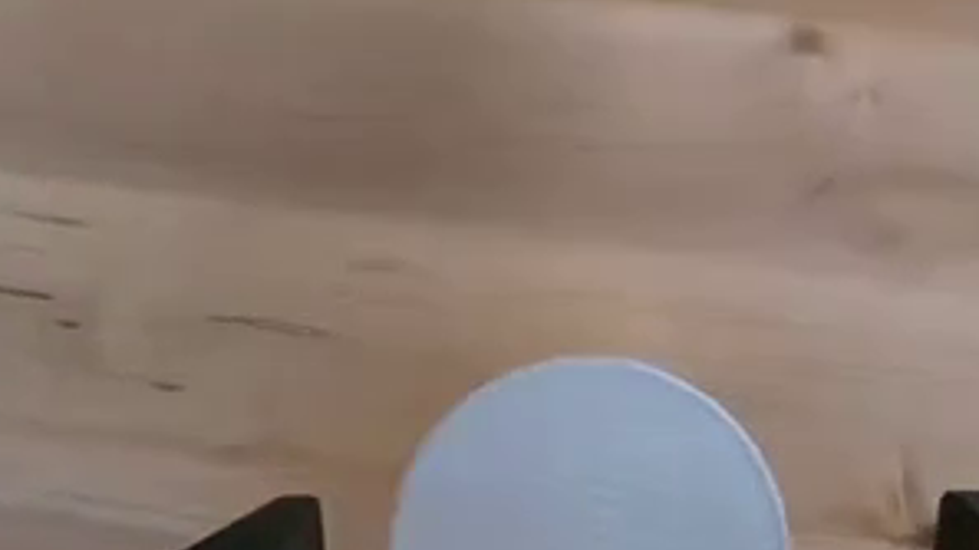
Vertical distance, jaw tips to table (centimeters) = 8
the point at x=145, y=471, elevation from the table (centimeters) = 0
